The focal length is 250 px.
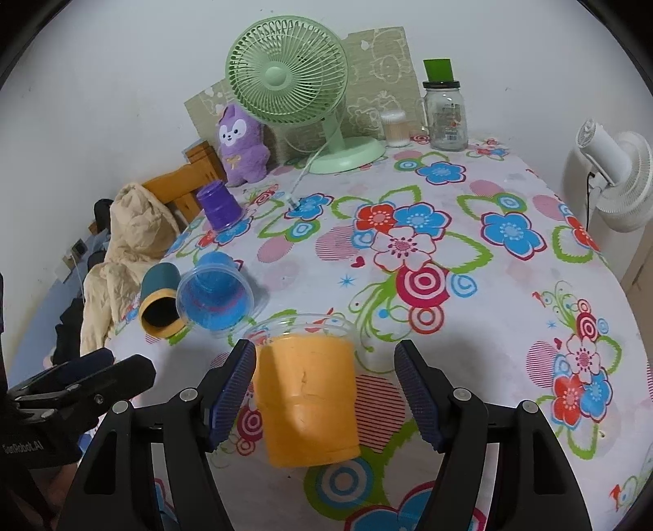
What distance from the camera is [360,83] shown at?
0.43m

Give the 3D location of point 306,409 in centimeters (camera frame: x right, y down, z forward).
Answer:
(-0.9, 6.7, 11.7)

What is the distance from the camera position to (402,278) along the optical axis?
0.22 metres

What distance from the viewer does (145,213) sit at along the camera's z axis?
660 millimetres

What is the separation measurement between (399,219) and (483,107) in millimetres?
452

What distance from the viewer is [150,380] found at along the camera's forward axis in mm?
100

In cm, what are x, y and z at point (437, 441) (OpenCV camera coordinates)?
(3.6, 5.1, 6.1)

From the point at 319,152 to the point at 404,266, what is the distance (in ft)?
1.13

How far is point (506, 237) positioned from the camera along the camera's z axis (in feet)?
0.70

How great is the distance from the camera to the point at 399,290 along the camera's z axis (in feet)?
0.70

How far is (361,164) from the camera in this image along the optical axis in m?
0.43

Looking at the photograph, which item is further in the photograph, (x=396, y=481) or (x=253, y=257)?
(x=253, y=257)

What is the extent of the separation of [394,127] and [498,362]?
0.48 m

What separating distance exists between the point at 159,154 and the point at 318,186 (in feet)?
2.02

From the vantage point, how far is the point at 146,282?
27.6 cm

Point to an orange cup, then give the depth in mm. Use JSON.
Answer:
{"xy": [308, 402], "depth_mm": 118}

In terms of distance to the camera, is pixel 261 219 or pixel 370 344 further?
pixel 261 219

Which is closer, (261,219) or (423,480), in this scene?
(423,480)
